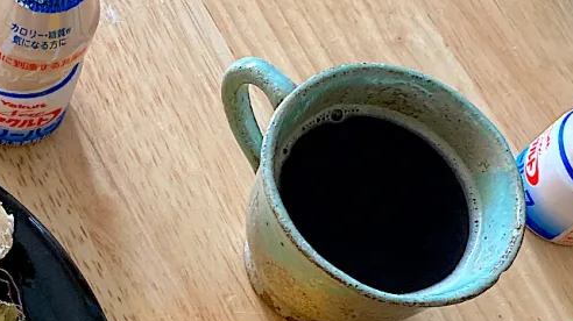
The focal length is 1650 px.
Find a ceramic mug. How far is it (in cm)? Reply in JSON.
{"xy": [407, 107], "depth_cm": 53.0}
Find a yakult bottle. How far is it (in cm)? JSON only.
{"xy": [27, 35], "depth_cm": 51.7}
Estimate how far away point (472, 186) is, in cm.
52.7
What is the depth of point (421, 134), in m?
0.53
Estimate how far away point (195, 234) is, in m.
0.58
